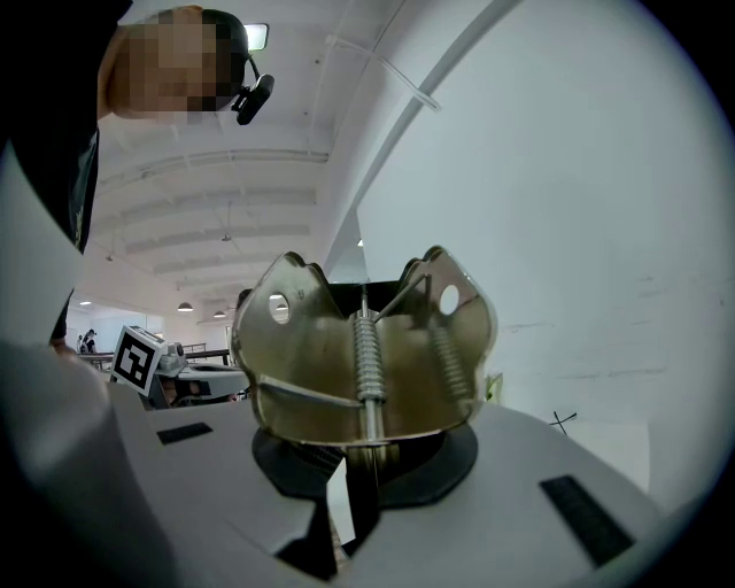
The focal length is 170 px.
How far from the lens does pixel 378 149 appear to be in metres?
0.93

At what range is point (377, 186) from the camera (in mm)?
1125

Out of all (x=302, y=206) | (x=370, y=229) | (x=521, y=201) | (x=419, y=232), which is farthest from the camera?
(x=302, y=206)

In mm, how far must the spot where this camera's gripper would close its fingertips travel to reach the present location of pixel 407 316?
48

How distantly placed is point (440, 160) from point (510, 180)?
346mm

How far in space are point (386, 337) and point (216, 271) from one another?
22.257 feet

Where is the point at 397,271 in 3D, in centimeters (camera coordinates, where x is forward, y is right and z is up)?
(101.1, 16.7, 11.4)

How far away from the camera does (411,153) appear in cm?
76.4

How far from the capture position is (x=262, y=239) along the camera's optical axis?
4060mm

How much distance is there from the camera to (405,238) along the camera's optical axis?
912mm

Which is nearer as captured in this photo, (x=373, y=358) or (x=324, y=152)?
(x=373, y=358)

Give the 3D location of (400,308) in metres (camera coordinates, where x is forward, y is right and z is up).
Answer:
(0.115, 0.020, -0.012)

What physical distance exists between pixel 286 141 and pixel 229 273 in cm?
511.3

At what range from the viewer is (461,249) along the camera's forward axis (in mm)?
606

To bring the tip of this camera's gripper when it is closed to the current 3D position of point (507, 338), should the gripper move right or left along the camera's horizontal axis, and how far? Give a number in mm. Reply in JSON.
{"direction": "right", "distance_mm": 448}

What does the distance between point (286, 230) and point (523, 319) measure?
189.74 inches

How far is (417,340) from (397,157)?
1.14 m

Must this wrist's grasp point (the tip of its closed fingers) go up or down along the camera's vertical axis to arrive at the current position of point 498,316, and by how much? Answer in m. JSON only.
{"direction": "down", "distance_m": 0.031}

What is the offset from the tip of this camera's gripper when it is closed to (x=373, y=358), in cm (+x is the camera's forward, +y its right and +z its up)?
(-0.5, 0.9, 1.1)

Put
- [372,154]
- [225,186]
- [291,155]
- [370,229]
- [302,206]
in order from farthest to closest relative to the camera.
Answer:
[302,206], [225,186], [291,155], [370,229], [372,154]

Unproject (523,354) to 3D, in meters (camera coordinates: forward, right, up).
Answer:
(0.406, 0.467, -0.194)

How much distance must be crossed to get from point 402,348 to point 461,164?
0.75 meters

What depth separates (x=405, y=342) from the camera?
0.10m

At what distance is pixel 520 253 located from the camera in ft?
1.33

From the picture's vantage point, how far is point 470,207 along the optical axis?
0.54 meters

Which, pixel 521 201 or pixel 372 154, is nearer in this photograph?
pixel 521 201

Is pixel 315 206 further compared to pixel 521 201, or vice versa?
pixel 315 206
